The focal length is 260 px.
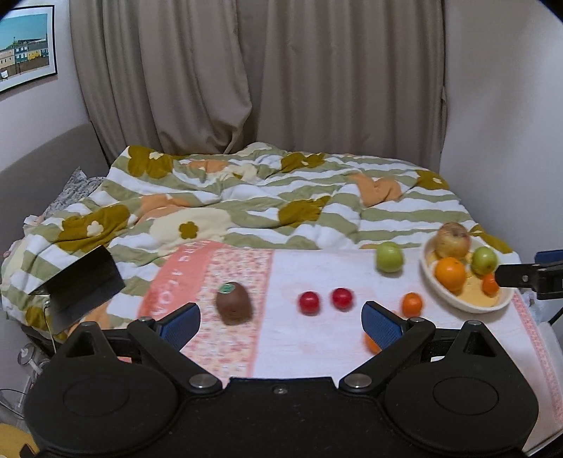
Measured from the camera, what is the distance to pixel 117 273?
2.369 ft

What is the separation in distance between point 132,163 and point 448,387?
1284mm

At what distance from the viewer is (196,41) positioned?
0.977 meters

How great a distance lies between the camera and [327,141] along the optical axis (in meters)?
1.444

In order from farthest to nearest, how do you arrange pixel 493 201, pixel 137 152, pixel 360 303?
1. pixel 137 152
2. pixel 493 201
3. pixel 360 303

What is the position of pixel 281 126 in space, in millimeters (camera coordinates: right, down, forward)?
(-2, -682, 1389)

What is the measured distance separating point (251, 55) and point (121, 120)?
865 millimetres

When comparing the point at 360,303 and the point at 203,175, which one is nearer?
the point at 360,303

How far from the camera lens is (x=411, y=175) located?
109.2 centimetres

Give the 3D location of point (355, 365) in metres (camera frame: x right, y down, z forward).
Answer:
(0.093, 0.150, 0.299)

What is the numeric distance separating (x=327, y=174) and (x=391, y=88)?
0.696m

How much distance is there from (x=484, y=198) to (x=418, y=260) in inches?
33.28

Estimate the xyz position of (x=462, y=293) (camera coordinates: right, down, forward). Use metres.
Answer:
(0.305, 0.080, 0.363)

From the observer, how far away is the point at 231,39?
982 mm

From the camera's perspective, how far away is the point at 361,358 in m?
0.305

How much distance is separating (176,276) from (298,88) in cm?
126.1

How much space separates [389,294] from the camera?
387 mm

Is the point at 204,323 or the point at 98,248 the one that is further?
the point at 98,248

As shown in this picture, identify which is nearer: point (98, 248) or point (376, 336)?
point (376, 336)

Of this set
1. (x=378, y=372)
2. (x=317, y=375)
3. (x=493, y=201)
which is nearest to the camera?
(x=378, y=372)

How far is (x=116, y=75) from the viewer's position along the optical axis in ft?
3.493

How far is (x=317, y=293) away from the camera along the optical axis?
398 mm

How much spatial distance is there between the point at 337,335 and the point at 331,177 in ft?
2.917
